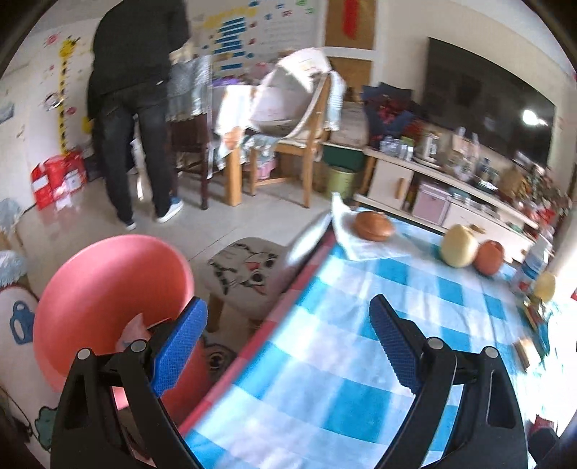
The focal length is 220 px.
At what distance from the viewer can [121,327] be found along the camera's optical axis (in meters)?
0.254

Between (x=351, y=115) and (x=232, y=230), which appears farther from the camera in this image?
(x=351, y=115)

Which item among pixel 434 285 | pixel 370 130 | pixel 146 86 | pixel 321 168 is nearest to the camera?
pixel 434 285

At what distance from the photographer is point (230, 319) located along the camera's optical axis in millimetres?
689

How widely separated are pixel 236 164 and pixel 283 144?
1.034 feet

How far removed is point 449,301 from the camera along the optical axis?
264mm

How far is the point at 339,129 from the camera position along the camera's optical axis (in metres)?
1.408

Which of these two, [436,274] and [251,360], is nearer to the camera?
[251,360]

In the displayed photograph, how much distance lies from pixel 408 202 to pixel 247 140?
44.45 inches

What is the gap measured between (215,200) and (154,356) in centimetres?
149.2

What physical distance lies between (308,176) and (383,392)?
1.309 meters

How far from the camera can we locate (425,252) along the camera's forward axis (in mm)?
368

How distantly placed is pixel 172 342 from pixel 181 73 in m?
1.308

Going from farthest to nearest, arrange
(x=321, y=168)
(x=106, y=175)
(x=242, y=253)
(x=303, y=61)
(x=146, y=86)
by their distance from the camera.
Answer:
(x=321, y=168)
(x=303, y=61)
(x=106, y=175)
(x=146, y=86)
(x=242, y=253)

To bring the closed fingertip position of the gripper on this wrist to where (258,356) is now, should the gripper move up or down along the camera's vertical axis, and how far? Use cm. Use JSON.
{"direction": "down", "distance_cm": 7.4}

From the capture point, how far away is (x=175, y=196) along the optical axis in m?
1.329

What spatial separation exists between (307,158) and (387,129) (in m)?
0.568

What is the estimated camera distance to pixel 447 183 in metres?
1.181

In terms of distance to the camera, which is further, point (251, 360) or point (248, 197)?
point (248, 197)

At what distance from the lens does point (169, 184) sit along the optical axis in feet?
3.634

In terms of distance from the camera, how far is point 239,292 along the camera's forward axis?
0.492 m

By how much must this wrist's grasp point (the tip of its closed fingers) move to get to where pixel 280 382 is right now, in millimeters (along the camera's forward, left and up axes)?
(37, 9, -92)

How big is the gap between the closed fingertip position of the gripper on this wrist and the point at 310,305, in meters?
0.124

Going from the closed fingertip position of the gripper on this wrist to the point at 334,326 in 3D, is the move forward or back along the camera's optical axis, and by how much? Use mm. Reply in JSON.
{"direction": "forward", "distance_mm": 95}

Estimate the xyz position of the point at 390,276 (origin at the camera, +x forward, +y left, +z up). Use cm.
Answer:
(30.3, -14.9, -5.6)

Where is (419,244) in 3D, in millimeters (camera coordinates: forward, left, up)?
(390, -259, -11)

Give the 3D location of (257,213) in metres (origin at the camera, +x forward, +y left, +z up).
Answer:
(1.346, 0.198, 0.154)
